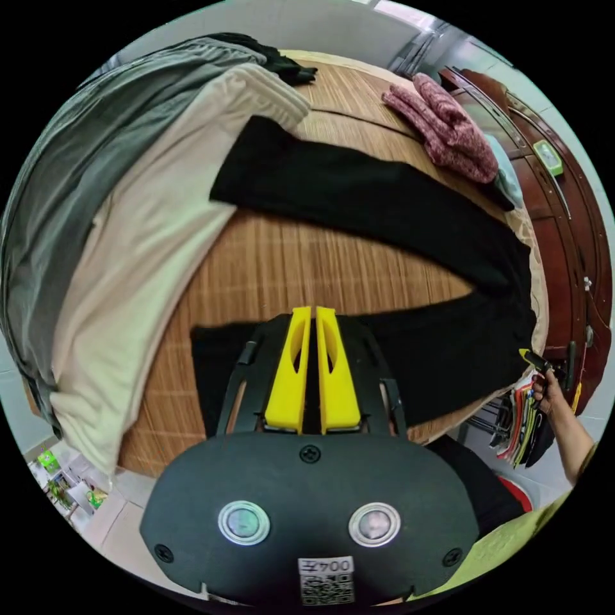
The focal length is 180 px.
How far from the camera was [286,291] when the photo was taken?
0.24m

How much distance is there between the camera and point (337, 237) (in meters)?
0.26

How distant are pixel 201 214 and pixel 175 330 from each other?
6.50 inches

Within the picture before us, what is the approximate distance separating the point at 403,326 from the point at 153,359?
1.288ft

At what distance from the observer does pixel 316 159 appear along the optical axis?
24.7cm

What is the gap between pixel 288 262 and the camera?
247 millimetres

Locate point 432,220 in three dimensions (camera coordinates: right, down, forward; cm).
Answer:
(25.5, -19.4, 29.3)

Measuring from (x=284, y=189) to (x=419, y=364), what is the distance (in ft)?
1.21

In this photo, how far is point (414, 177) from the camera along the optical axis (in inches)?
11.27

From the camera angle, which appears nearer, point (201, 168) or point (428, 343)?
point (201, 168)

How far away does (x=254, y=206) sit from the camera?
0.23m

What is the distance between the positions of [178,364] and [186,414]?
3.08 inches

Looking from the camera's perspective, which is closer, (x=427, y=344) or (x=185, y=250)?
(x=185, y=250)

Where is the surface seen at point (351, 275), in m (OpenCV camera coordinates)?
(0.062, -0.057, 0.262)

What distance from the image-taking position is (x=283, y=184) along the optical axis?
9.31 inches

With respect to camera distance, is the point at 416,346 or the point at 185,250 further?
the point at 416,346

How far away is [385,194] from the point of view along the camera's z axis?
27.3 centimetres

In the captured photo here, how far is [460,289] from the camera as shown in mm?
310

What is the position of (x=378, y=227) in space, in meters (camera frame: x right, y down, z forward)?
(0.116, -0.144, 0.271)

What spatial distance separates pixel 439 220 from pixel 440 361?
0.29 meters

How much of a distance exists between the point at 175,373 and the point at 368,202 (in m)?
0.41
